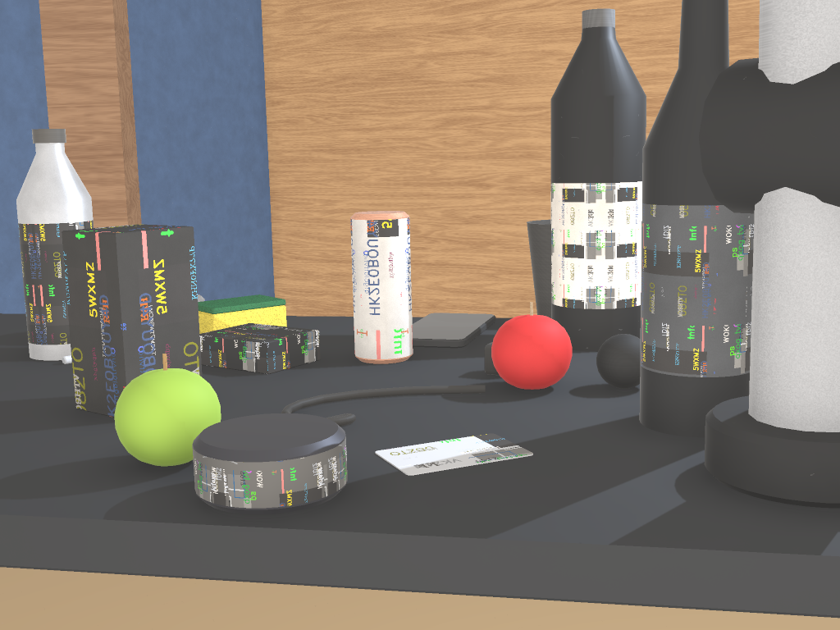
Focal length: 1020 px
Okay, the box at (129,307) versus the bottle at (597,189): which one's closer to the camera?
Answer: box
Let me know the depth of the card at (452,454). Answer in inches. Digits only.
Answer: 25.1
Along the viewing direction, how far away is the spot at pixel (808,216) (inches)? Digits only.
Answer: 20.9
